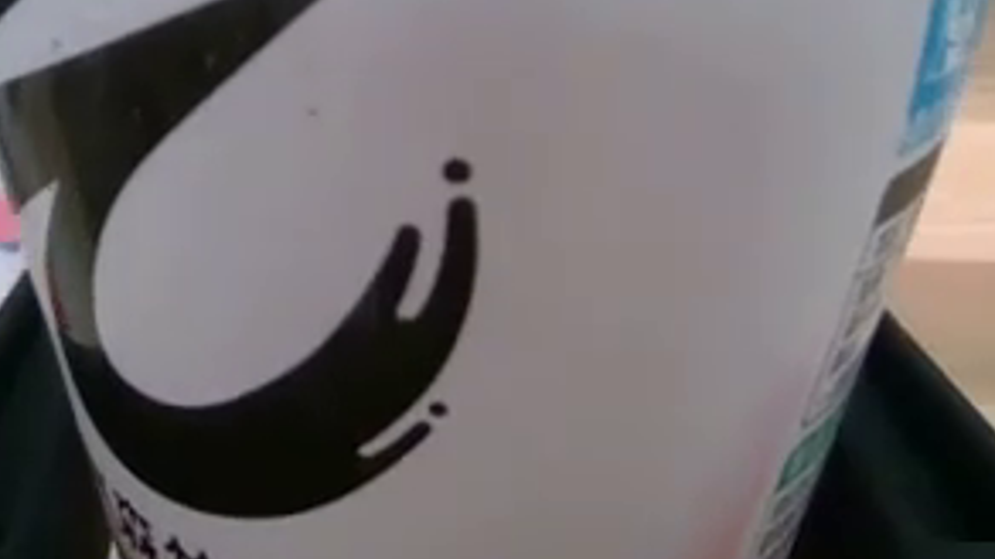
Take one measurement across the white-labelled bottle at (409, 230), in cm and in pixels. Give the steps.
Actual size ≈ 5.6 cm
Edges: (25, 230), (908, 230)
Size in the image = 908 - 25 = 883 px
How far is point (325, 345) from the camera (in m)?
0.065
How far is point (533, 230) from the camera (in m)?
0.061
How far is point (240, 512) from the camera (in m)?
0.073
